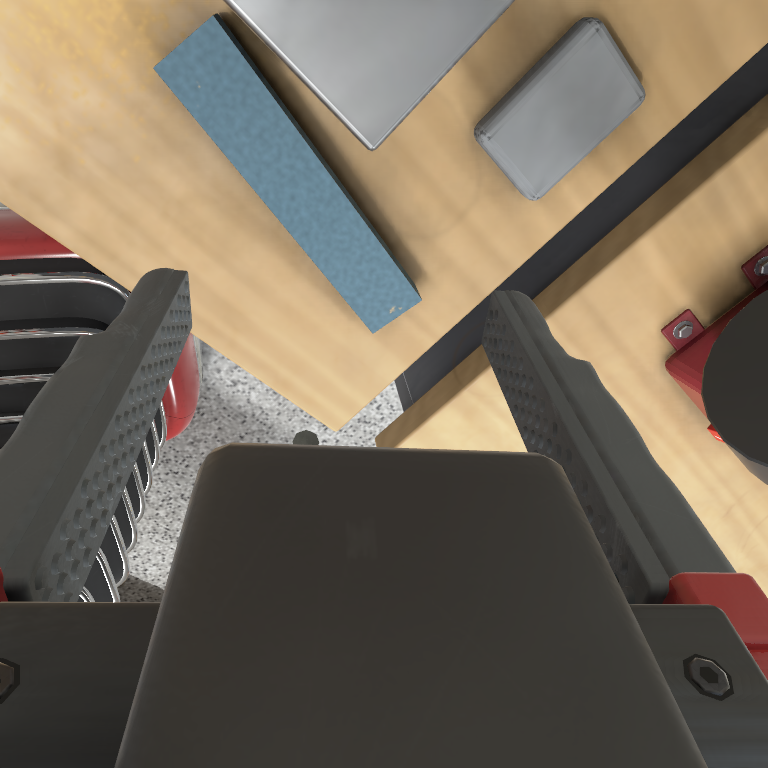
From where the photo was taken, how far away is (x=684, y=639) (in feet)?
0.210

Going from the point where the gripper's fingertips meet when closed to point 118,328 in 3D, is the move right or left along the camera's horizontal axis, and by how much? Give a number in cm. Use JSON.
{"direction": "left", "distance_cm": 4.4}

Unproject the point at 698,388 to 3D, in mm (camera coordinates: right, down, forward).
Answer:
(270, 4, 520)

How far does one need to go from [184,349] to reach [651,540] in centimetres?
126.7

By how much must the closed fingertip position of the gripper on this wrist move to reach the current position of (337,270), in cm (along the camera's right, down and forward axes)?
(-2.1, -5.9, 26.0)

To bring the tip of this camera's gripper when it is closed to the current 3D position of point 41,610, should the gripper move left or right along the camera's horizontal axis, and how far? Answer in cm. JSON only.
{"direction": "left", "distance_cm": 2.2}

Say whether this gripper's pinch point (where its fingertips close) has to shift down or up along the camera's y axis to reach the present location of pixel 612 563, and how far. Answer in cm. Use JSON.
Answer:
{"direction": "down", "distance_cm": 4.9}

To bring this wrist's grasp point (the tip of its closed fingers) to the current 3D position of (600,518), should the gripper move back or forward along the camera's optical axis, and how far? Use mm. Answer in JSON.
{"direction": "back", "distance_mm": 69}

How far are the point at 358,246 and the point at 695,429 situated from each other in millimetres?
406

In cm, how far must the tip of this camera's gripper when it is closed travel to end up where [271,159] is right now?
25.2

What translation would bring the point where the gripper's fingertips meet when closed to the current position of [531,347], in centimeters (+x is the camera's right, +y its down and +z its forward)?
(4.6, 1.3, -2.7)

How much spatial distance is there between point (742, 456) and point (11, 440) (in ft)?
1.331

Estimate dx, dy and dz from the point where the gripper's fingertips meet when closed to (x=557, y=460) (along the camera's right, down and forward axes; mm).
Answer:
(45, 36, -50)

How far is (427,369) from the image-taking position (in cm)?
61.7

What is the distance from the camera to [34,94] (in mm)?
368

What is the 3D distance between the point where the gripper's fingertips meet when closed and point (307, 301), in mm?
309

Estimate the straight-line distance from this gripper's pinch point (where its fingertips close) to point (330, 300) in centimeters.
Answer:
31.0

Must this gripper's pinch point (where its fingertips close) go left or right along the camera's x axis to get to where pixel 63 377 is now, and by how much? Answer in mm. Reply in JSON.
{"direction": "left", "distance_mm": 47}

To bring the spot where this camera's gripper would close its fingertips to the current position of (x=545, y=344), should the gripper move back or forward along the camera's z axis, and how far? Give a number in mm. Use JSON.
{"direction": "back", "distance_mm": 27}

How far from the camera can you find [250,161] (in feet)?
1.243
